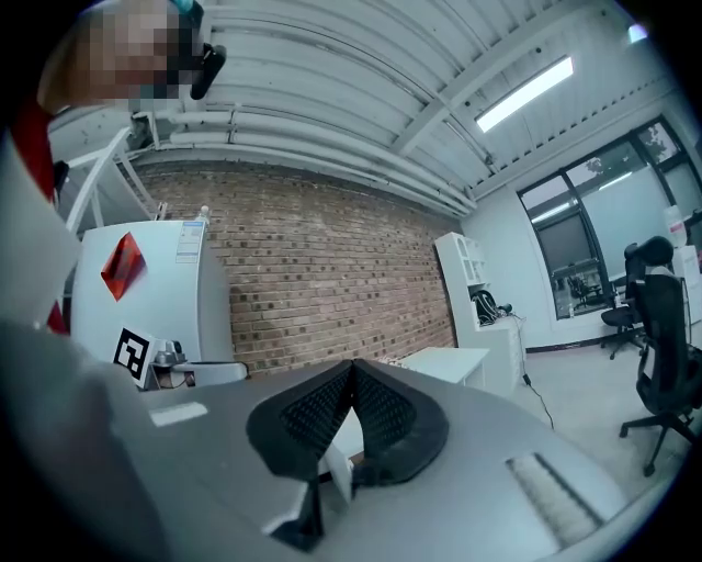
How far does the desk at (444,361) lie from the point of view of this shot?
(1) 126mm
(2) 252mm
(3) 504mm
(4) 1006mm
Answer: (4)
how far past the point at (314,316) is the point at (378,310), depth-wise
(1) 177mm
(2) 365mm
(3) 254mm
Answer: (3)
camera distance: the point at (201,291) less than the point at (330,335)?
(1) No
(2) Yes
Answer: (2)
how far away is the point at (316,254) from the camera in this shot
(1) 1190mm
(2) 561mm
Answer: (1)
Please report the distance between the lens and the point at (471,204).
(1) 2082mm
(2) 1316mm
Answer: (1)
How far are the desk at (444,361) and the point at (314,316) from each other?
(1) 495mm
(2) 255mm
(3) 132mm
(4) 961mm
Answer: (4)
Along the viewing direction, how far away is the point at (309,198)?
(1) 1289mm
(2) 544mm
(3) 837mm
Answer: (1)
